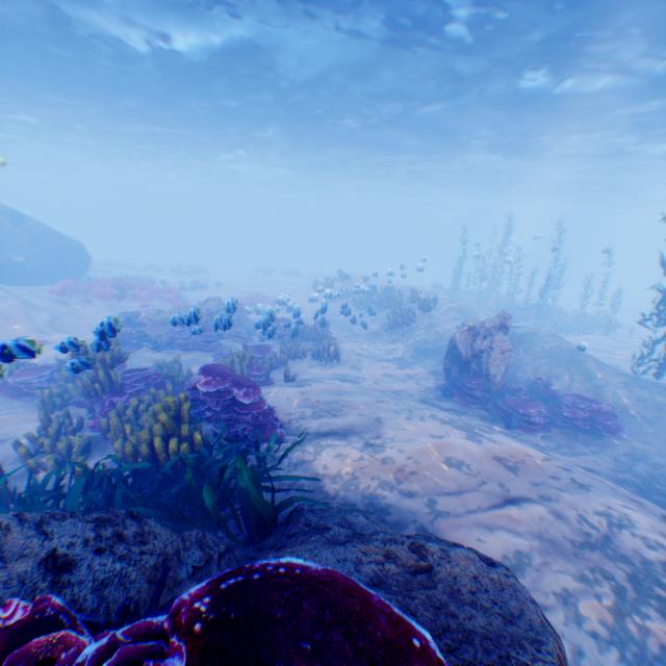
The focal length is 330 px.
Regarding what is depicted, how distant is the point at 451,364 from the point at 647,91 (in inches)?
670

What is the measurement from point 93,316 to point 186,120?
55.9 feet

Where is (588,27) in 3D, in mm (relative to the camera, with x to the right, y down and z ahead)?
(9008, -10770, 11742)

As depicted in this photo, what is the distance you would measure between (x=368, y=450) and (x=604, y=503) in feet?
11.2

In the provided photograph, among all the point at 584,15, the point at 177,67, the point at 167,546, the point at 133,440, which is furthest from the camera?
the point at 177,67

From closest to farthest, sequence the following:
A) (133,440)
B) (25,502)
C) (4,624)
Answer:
(4,624)
(25,502)
(133,440)

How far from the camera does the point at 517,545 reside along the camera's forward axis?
3.88 m

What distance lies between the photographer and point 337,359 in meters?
13.8

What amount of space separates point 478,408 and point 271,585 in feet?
35.5

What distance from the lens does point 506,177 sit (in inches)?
1422

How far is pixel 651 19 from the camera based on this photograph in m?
11.1

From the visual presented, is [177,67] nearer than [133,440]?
No

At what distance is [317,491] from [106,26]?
64.2 ft

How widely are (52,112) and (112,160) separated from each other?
754 inches

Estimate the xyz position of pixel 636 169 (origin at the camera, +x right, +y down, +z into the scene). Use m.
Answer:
(26.72, -14.43, 29.33)

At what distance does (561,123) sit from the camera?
66.8 feet

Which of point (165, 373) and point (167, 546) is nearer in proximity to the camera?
point (167, 546)

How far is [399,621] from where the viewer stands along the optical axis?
3.54ft

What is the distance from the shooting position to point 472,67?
48.6 feet

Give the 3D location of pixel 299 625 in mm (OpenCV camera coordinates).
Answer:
(-102, 887, 1009)

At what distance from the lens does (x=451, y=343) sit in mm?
11430

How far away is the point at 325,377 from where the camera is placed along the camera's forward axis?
11.8 meters

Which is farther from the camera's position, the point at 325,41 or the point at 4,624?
the point at 325,41
